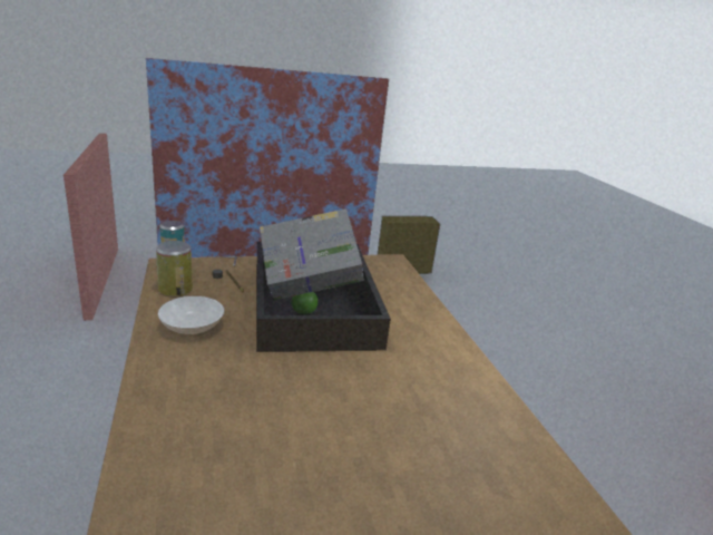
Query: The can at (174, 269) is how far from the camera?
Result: 1131 mm
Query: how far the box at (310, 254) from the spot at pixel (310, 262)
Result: 21 mm
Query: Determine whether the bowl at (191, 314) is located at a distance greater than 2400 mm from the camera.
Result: No
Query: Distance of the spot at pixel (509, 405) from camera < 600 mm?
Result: No
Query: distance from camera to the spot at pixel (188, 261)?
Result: 1151 mm
